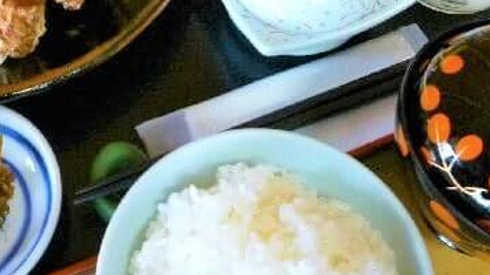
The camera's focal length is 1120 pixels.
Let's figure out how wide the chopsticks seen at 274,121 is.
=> 9 mm
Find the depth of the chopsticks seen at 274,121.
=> 512 mm
